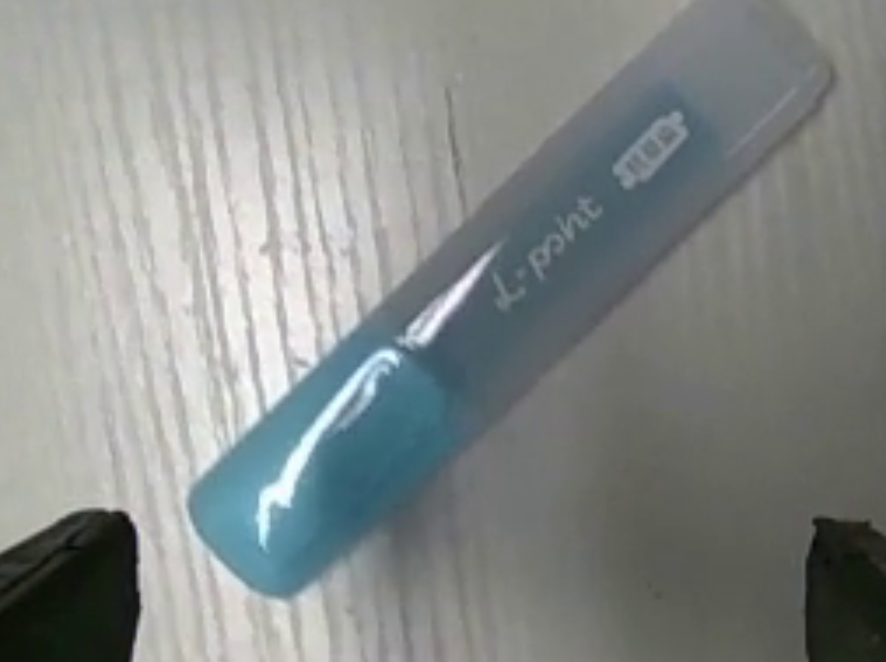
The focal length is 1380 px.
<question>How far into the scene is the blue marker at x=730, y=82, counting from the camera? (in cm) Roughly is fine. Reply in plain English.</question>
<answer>The blue marker at x=730, y=82 has a depth from the camera of 21 cm.</answer>
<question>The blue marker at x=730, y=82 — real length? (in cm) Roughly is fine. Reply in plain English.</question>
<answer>Lengthwise, the blue marker at x=730, y=82 comes in at around 12 cm.</answer>
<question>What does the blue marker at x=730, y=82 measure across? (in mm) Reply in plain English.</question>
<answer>The width across the blue marker at x=730, y=82 works out to 24 mm.</answer>
